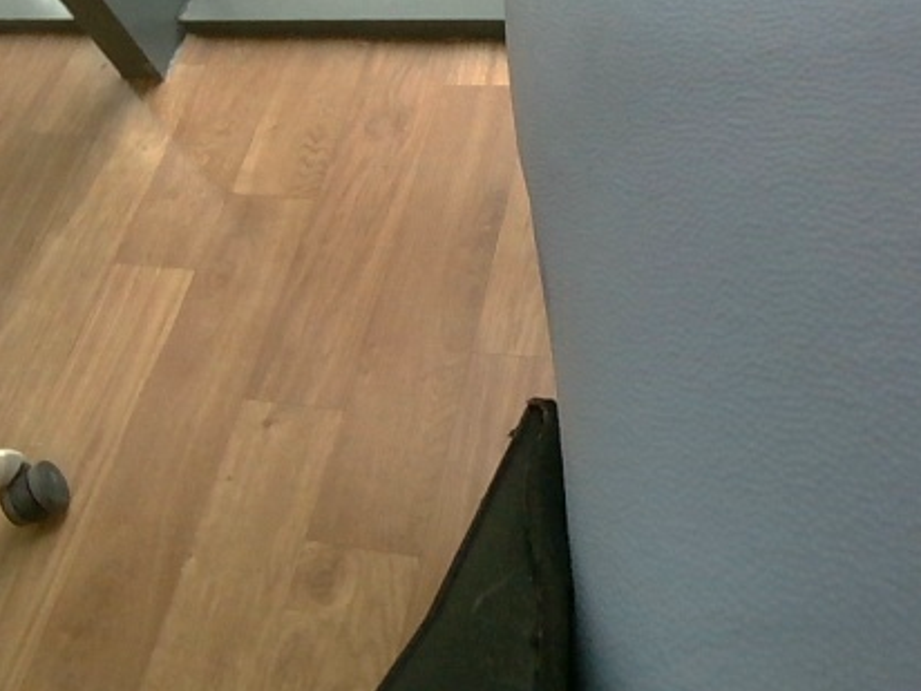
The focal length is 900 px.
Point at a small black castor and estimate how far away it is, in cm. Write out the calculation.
Location: (36, 495)
Opposite edges: (0, 504), (66, 482)
Size in the image = sqrt((66 - 0)**2 + (504 - 482)**2) = 70 px
Physical size ~ 5.6 cm
Distance = focal length * physical size / size in the image = 900 * 5.6 / 70 = 72.0 cm
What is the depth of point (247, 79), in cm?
104.0
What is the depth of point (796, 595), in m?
0.07
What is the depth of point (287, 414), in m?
0.77
